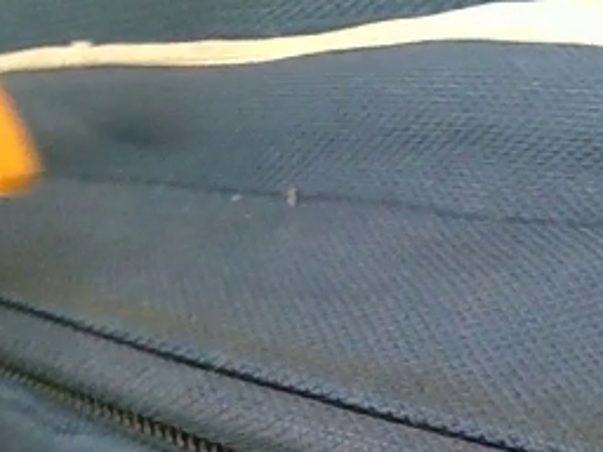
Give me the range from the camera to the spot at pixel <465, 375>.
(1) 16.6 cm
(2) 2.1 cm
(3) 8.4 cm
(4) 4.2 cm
3
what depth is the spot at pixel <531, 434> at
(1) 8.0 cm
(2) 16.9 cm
1
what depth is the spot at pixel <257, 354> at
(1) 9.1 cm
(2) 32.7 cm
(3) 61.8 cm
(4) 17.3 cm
1
